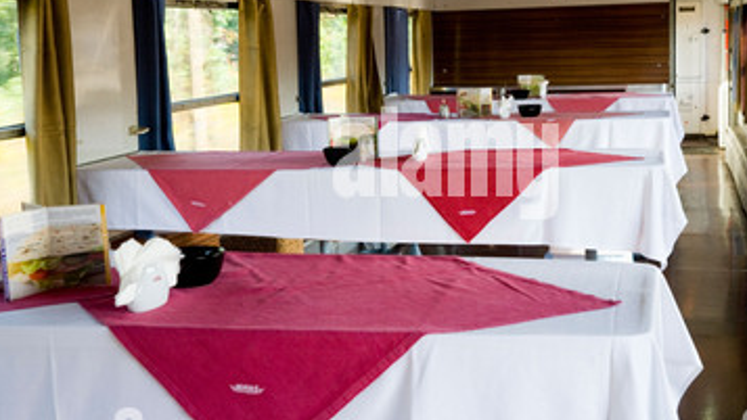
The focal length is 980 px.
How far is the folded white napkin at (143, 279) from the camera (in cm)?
264.6
